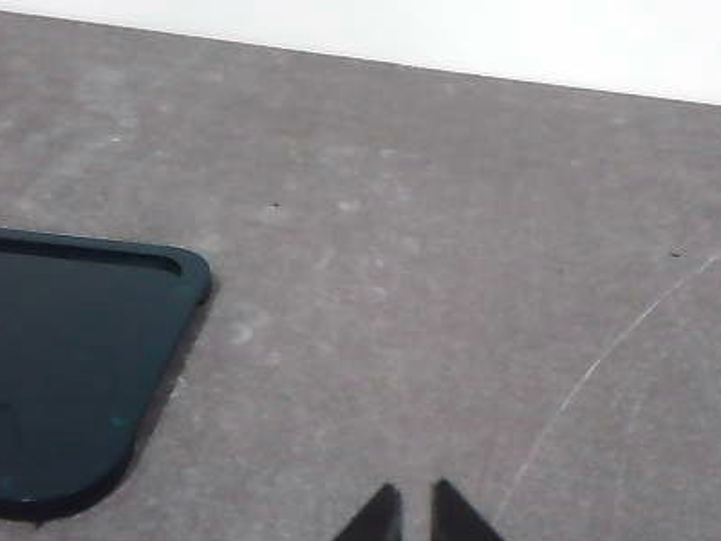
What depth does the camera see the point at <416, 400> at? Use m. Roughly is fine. 0.32
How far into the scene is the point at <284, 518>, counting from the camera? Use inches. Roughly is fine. 11
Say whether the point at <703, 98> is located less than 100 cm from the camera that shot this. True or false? True
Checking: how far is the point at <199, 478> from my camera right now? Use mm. 280
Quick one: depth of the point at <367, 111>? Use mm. 601
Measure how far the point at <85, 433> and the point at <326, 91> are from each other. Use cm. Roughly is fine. 40
